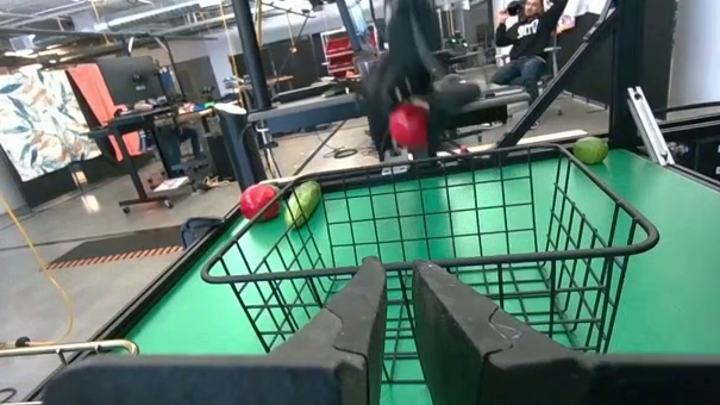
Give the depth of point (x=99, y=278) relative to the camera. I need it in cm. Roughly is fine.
It's 273 cm away.
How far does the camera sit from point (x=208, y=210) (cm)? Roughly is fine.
365 cm.
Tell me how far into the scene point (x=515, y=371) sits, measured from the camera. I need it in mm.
The depth is 50 mm.
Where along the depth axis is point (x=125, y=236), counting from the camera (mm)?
3430 mm, roughly.
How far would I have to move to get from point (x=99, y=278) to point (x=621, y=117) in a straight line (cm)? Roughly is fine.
Straight line: 318 cm.
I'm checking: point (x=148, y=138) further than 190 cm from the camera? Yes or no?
yes
